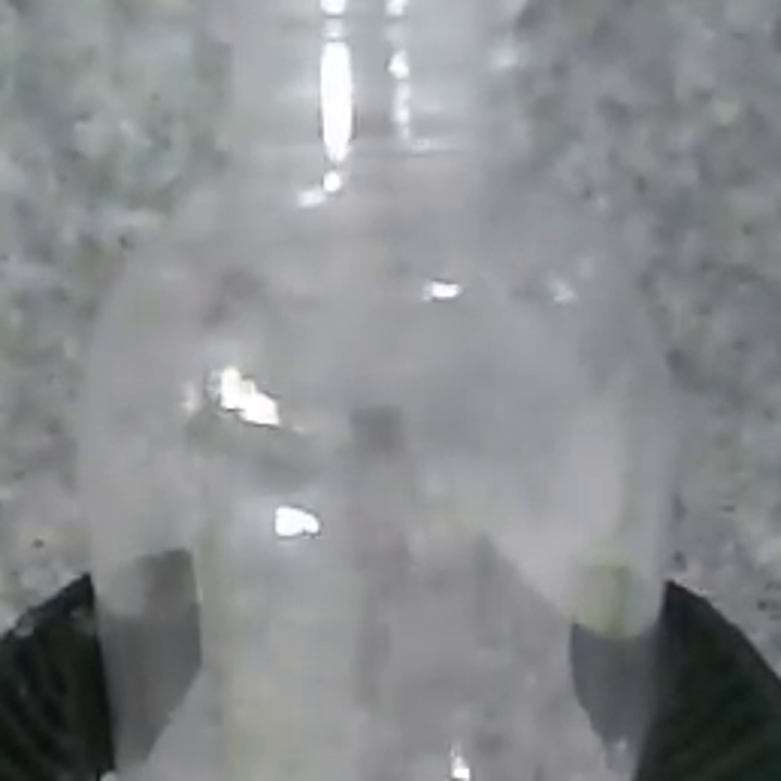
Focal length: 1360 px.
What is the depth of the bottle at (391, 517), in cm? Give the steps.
True size ≈ 5.5 cm
Edge pixels: (89, 517), (664, 517)
Size in pixels = 664 - 89 = 575 px
Distance from the camera = focal length * true size / size in pixels = 1360 * 5.5 / 575 = 13.0 cm
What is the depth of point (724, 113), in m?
0.12
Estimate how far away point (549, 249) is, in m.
0.12
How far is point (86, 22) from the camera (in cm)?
12.0
